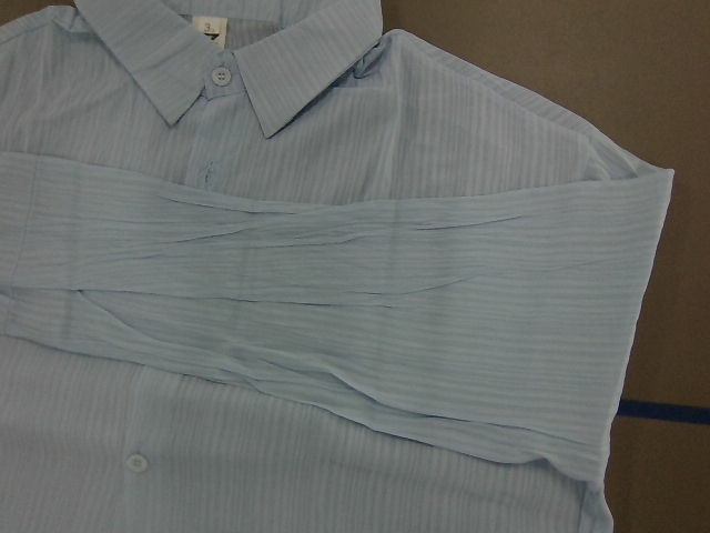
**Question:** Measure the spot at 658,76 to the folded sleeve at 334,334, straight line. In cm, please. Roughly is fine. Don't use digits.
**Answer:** Twenty-seven centimetres

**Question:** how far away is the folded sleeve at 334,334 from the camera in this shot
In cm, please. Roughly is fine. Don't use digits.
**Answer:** Thirty-two centimetres

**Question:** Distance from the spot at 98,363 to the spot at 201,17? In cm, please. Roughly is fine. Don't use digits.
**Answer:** Twenty-four centimetres

